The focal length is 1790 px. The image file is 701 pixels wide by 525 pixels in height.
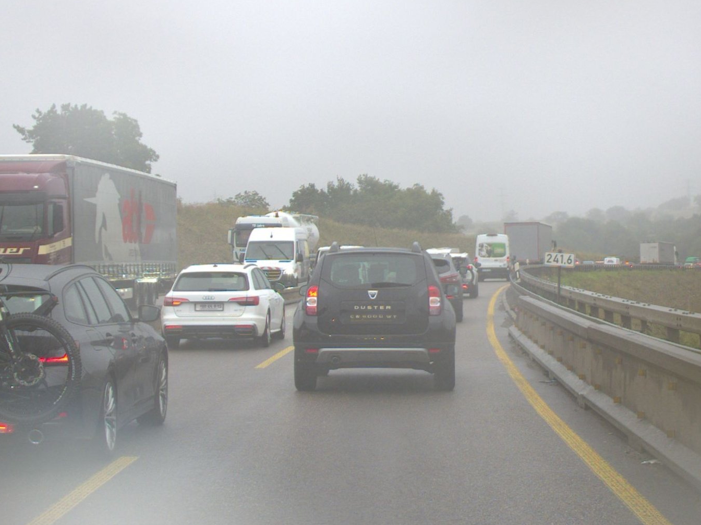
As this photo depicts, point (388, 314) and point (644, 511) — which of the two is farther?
point (388, 314)

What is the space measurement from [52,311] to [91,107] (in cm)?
130

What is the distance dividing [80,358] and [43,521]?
3.39ft

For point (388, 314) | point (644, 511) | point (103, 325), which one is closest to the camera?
point (644, 511)

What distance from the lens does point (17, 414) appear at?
1119cm

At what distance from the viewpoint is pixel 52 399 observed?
1110cm

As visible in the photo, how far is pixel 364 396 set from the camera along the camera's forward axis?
19.1 meters

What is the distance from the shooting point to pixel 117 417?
11341 millimetres

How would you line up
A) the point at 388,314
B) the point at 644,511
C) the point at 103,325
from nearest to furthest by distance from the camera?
the point at 644,511, the point at 103,325, the point at 388,314

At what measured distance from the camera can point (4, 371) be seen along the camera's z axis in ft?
36.5

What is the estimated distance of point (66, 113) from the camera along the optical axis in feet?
36.8

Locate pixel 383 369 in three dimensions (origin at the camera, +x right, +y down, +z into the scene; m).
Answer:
(0.35, 1.14, 19.05)

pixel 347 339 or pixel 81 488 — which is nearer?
pixel 81 488

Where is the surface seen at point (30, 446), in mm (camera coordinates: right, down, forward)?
(-2003, 1144, 11194)

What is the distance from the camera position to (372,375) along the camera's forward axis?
19.1 m

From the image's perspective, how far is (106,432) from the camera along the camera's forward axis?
1127 centimetres

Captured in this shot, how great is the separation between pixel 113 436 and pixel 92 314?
78cm

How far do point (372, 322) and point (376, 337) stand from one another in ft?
0.56

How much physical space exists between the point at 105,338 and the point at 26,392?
1.97 feet

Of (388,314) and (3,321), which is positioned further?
(388,314)

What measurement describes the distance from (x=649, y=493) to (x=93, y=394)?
3.57 metres

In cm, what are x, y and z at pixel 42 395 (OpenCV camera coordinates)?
(-195, 84, 1132)

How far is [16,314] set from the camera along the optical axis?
11.1 metres
